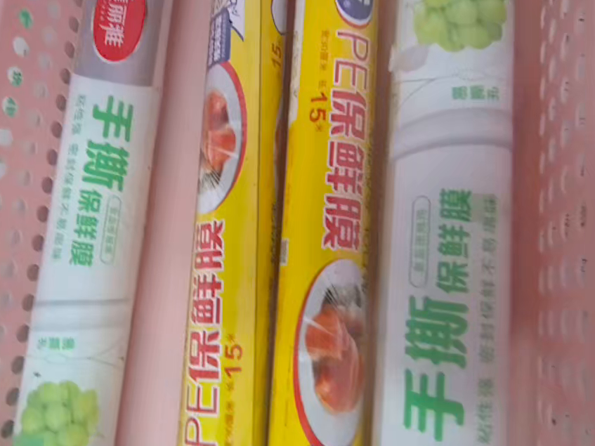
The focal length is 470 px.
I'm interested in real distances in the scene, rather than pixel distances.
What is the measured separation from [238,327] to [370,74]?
0.12 metres

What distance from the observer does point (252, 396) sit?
0.655 feet

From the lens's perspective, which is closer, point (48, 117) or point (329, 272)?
point (329, 272)

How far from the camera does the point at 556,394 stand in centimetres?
16.8

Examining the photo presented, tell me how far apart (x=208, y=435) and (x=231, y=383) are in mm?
22

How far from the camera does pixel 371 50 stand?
0.721 feet

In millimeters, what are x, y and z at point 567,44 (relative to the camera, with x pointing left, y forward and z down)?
(-94, 176, -59)

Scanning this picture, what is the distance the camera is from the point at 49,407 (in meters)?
0.21

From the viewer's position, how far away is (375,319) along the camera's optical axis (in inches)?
7.98

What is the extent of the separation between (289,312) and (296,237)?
0.098ft

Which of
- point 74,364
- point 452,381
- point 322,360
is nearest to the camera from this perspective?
point 452,381

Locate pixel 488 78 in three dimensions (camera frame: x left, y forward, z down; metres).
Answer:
(-0.072, 0.187, -0.051)

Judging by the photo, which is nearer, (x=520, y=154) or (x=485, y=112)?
(x=485, y=112)

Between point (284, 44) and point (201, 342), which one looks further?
point (284, 44)

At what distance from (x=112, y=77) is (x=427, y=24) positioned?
0.495ft

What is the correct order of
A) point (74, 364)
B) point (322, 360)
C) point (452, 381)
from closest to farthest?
point (452, 381) → point (322, 360) → point (74, 364)

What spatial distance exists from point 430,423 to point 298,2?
0.18 metres

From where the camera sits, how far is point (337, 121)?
0.21m

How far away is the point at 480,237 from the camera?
0.580 feet

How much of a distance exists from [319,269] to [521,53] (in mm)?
124

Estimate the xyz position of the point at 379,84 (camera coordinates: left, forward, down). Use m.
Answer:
(-0.038, 0.230, -0.061)

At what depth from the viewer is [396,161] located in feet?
0.65

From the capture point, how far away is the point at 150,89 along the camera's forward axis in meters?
0.24
